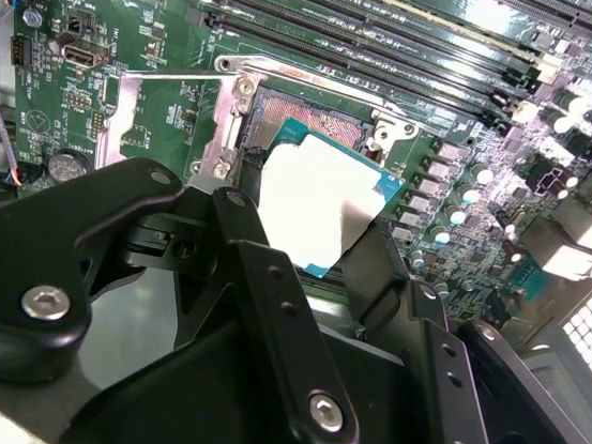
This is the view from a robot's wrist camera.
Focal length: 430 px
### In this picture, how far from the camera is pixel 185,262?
approx. 11.3 cm

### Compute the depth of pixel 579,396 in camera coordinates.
approx. 20.7 cm

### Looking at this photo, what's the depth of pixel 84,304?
approx. 6.6 cm

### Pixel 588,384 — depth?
approx. 20.9 cm

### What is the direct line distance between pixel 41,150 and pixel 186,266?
approx. 16.0 cm

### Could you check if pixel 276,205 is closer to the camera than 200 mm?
yes

